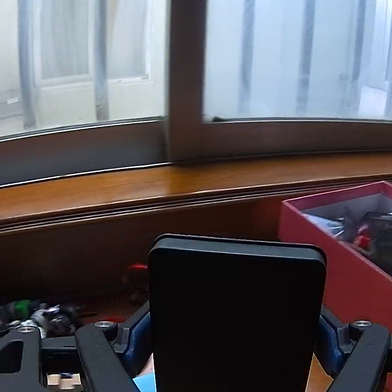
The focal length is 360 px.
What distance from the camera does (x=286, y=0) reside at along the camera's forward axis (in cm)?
53.4

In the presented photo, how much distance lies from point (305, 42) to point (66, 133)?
0.43m

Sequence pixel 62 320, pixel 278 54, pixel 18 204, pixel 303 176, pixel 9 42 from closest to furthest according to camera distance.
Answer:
pixel 62 320 → pixel 18 204 → pixel 303 176 → pixel 9 42 → pixel 278 54

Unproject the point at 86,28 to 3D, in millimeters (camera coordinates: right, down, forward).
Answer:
(-170, -253, 477)

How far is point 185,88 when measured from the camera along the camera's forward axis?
16.13 inches

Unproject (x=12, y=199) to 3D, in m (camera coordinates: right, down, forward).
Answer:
(-0.204, 0.001, 0.357)

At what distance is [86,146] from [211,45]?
26.0 centimetres

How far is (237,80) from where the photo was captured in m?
0.58

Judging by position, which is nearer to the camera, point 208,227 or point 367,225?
point 367,225

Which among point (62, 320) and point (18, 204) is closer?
point (62, 320)

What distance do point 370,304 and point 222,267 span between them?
0.20 m

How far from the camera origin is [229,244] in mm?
120

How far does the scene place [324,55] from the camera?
0.60 meters

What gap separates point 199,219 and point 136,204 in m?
0.07

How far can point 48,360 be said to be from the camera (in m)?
0.09

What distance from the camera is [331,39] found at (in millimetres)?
584

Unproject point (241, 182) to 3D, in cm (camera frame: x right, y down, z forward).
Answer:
(5.0, -1.6, 38.9)

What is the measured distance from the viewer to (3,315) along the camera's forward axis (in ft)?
0.94

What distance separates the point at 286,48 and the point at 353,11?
0.17m

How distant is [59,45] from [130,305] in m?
0.39

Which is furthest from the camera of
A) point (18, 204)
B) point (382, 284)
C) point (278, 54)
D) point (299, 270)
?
point (278, 54)

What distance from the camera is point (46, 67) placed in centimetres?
48.5

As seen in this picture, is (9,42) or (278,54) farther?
(278,54)
